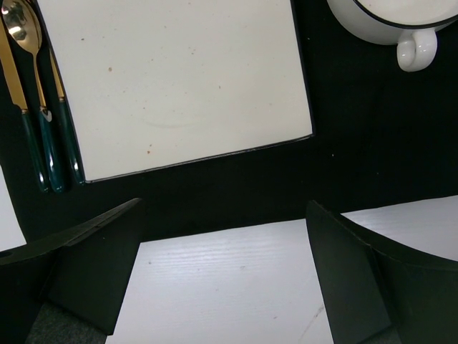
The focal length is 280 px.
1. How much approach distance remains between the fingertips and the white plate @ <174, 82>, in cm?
13.5
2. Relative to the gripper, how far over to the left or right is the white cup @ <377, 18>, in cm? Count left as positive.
-9.5
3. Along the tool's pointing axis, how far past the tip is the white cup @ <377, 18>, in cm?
10.5
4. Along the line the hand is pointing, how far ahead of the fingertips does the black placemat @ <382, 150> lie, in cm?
8.0
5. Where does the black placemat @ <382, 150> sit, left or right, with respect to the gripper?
right
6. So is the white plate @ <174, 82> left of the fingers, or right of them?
left
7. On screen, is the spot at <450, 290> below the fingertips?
yes
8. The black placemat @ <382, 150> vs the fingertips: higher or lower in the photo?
higher
